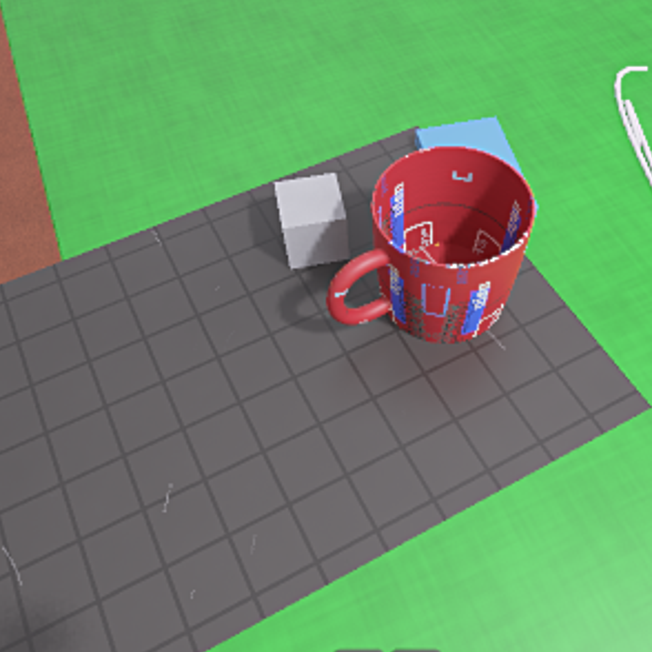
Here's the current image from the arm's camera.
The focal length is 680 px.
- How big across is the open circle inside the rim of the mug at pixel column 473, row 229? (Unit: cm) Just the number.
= 8.7
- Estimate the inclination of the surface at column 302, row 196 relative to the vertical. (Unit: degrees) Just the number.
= 90
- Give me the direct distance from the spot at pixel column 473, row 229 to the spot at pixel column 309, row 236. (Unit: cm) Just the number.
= 10.8
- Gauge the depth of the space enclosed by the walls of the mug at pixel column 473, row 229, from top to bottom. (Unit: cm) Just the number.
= 8.0
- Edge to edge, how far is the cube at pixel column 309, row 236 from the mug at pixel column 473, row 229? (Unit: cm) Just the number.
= 2.4
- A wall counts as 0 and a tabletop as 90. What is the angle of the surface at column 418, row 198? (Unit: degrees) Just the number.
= 3
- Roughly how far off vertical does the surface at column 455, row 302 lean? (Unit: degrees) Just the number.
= 3
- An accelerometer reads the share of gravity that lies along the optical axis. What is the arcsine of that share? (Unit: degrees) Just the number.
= 56
